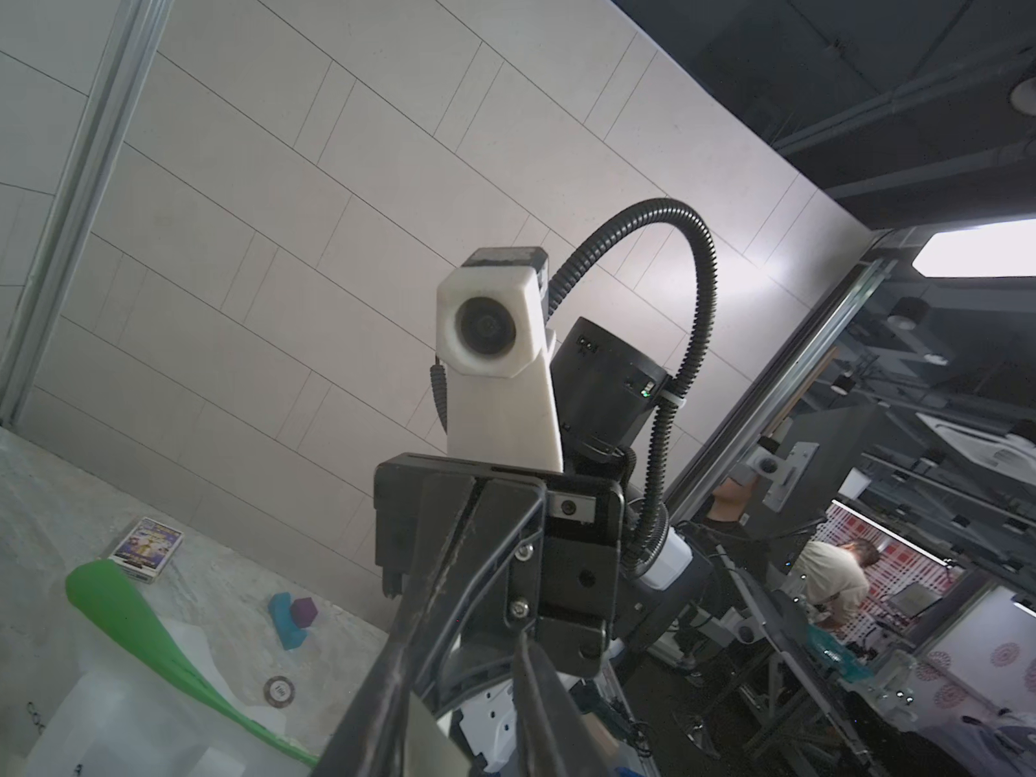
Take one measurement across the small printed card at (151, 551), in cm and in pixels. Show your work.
Actual size ≈ 6.6 cm
Opposite edges: (128, 533), (167, 563)
Apparent size = sqrt((167 - 128)^2 + (563 - 533)^2) = 49 px
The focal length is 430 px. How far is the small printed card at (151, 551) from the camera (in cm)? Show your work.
Depth = focal length * actual size / apparent size = 430 * 6.6 / 49 = 57.9 cm
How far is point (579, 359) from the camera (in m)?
0.256
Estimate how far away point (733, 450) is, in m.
0.695
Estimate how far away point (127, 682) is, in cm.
25.4
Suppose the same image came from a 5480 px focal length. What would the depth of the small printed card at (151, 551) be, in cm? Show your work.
Depth = focal length * actual size / apparent size = 5480 * 6.6 / 49 = 738.1 cm
